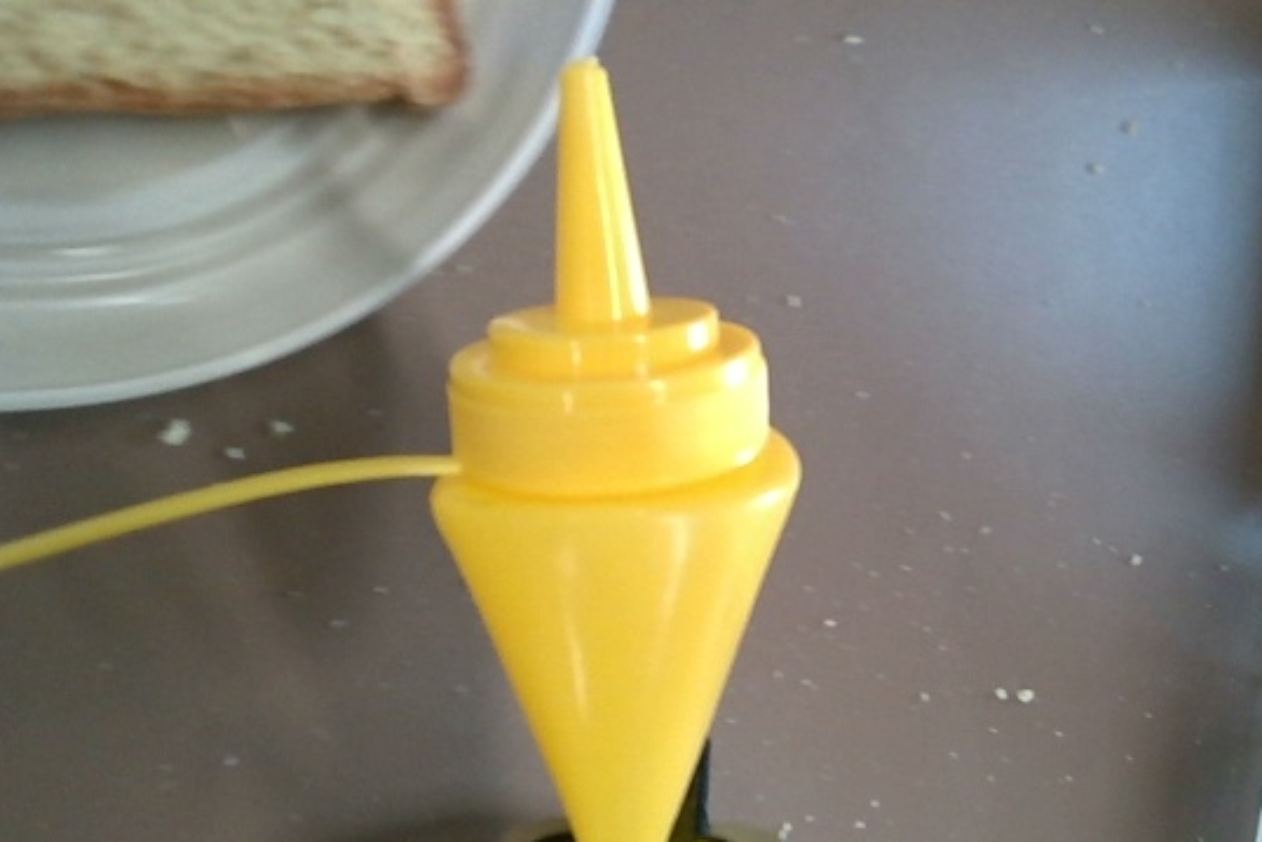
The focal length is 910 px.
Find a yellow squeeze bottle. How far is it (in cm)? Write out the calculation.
Location: (613, 512)
Endpoints: (471, 586), (798, 477)
Size in the image = sqrt((798 - 471)^2 + (586 - 477)^2) = 345 px
Actual size ≈ 4.2 cm
Depth = focal length * actual size / size in the image = 910 * 4.2 / 345 = 11.1 cm
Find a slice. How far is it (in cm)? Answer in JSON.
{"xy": [160, 3], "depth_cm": 13.6}
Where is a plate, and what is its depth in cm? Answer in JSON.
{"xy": [148, 254], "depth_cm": 15.7}
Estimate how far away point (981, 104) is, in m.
0.26
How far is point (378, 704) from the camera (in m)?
0.22
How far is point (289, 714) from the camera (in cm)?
20.8
